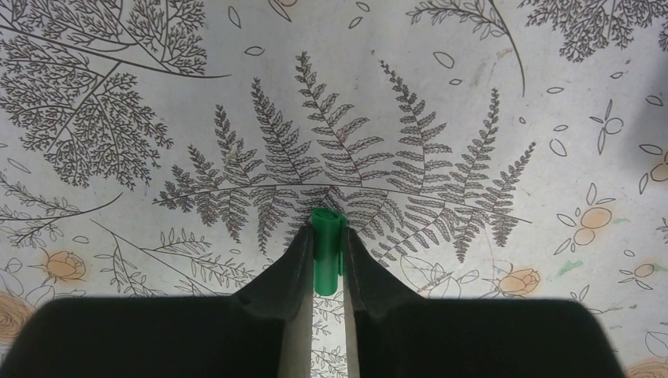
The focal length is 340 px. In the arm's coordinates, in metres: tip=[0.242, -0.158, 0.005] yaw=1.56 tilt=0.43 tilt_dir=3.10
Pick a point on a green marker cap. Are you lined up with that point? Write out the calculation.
Green marker cap: pixel (328, 220)
Going straight down, the gripper lands at: (330, 232)
Gap right in the image ~ -0.001 m
Gap up in the image ~ 0.012 m
Image right, in the arm's axes = (cos(yaw), sin(yaw)) = (cos(1.56), sin(1.56)) = (0.011, 1.000)
Image up, in the arm's axes = (-sin(yaw), cos(yaw)) = (-1.000, 0.011)
Move = gap right * image right + gap up * image up = -0.001 * (0.011, 1.000) + 0.012 * (-1.000, 0.011) = (-0.012, -0.001) m
Goal = tip + move = (0.242, -0.158) + (-0.012, -0.001) = (0.230, -0.159) m
Distance to move = sqrt((-0.012)**2 + (-0.001)**2) = 0.012 m
Lined up (within 0.02 m)? 0.012 < 0.02, so yes
